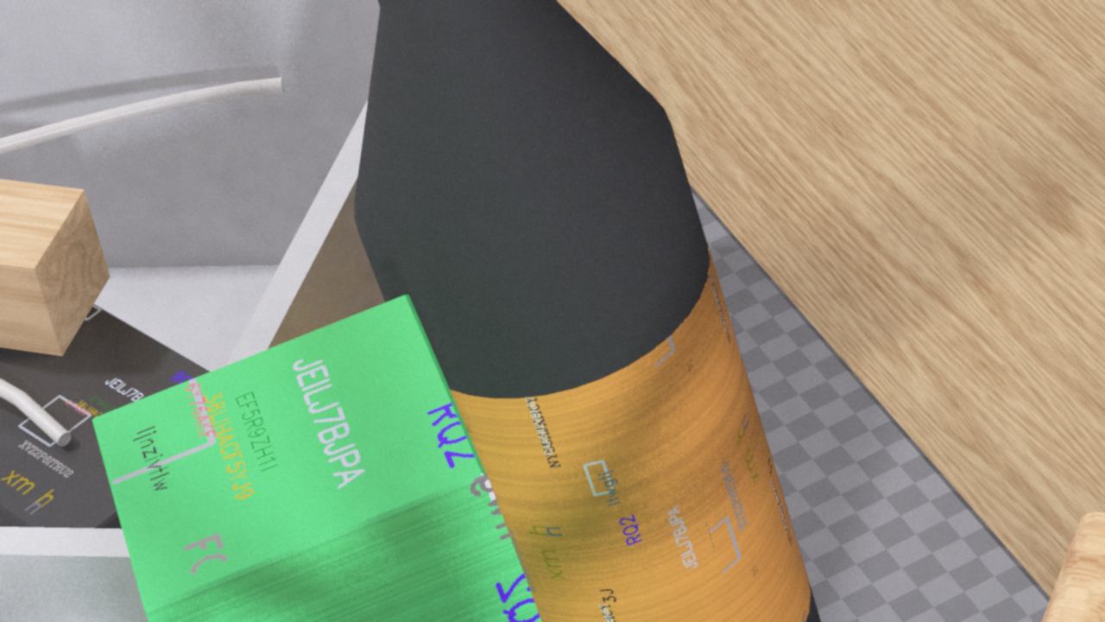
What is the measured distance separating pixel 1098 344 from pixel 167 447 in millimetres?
1250

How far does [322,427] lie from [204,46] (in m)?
0.37

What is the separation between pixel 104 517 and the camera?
2.848ft

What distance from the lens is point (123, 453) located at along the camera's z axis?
67.5 centimetres

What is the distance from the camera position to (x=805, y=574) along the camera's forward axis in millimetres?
828

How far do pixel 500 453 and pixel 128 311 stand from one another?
0.34 metres

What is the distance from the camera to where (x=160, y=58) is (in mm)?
1021

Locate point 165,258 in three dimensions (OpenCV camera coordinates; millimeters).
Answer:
(-128, -17, 1081)

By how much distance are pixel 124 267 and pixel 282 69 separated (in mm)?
116

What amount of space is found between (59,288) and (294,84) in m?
0.12

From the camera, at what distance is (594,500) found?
76.0 centimetres

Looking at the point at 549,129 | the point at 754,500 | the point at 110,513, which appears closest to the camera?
the point at 549,129

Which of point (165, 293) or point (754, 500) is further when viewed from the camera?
point (165, 293)

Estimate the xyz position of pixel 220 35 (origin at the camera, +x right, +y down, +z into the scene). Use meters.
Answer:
(-0.102, -0.085, 1.007)

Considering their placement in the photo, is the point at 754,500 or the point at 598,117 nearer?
the point at 598,117

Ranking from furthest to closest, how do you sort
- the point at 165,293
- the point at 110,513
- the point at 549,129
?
1. the point at 165,293
2. the point at 110,513
3. the point at 549,129

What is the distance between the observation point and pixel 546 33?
715 mm

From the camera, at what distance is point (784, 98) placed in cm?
212.9

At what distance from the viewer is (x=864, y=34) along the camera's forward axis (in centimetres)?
216.1

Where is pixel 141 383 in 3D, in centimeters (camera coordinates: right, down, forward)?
(-11.5, 2.0, 91.0)

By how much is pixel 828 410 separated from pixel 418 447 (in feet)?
1.02

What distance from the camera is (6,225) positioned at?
3.027ft

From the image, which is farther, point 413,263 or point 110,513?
point 110,513
